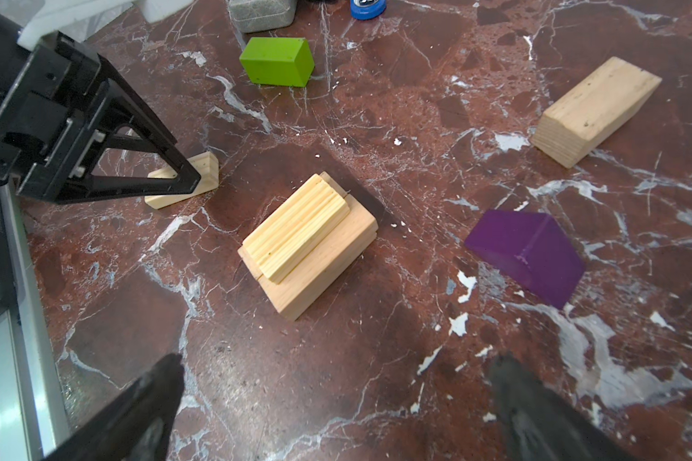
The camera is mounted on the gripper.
> Turn the picture a quarter turn clockwise: would the purple block at [524, 253] be below or above the loose pale block at [211, 171]?
below
> To make 'the lime-green block at [279, 60] is ___ the camera than the purple block at [524, 253]' false, which would you put in the blank, farther from or closer to?
closer to
> From the camera's view, would pushing the loose pale block at [211, 171] on its left side make it slide toward the purple block at [524, 253]?
yes
> If this image loads line by line from the top down, which of the purple block at [524, 253] or the loose pale block at [211, 171] appears on screen first?
the loose pale block
